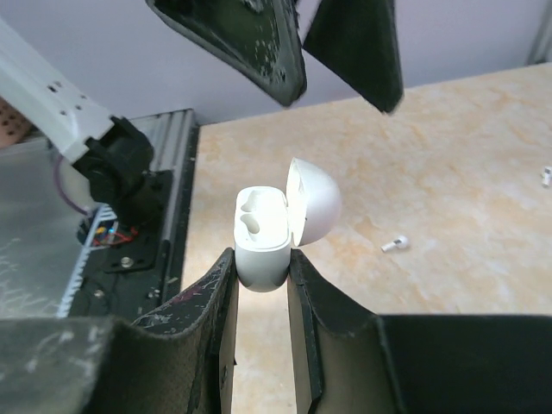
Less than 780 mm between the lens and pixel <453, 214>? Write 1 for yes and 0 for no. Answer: 1
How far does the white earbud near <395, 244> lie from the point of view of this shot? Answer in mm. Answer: About 408 mm.
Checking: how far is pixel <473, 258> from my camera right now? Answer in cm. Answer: About 38.4 cm.
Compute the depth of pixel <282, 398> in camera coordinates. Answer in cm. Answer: About 31.5 cm.
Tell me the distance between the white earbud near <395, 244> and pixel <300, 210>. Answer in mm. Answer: About 321 mm.
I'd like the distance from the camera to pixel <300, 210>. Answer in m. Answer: About 0.120 m.
